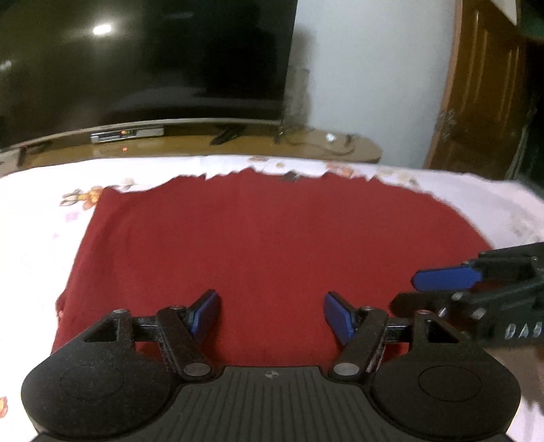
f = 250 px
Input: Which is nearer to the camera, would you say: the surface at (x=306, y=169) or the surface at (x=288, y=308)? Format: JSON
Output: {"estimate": "surface at (x=288, y=308)"}
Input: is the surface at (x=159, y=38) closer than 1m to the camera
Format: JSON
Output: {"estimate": true}
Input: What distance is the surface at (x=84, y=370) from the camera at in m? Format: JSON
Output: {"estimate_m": 0.048}
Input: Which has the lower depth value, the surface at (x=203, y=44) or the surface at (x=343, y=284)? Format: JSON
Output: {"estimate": "surface at (x=343, y=284)"}
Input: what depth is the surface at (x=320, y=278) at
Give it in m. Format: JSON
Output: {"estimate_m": 0.192}
